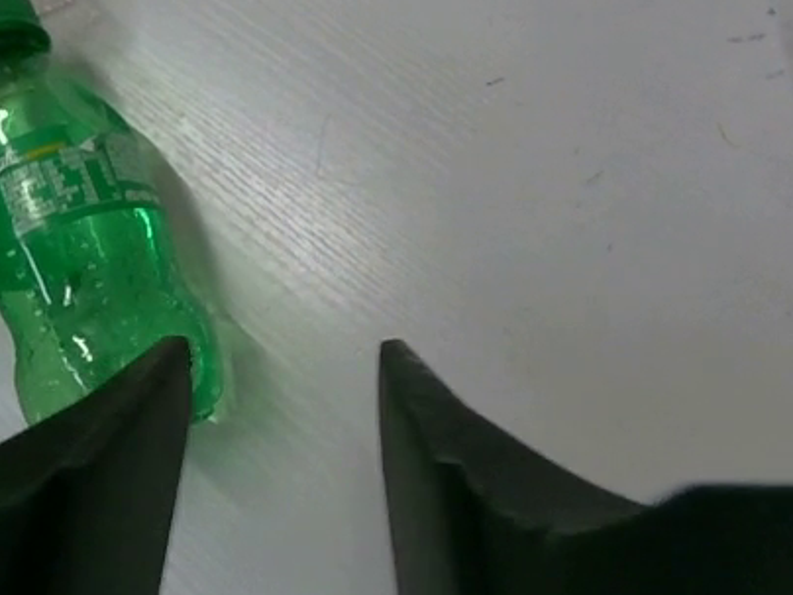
How much do the fingers need to go left or right to get in line with the green bottle located at (x=59, y=254), in millimetres? -> Estimate: 67 mm left.
How far ahead along the tool axis is the green bottle located at (x=59, y=254) from the TCP, in millimetres? -> Around 60 mm to go.
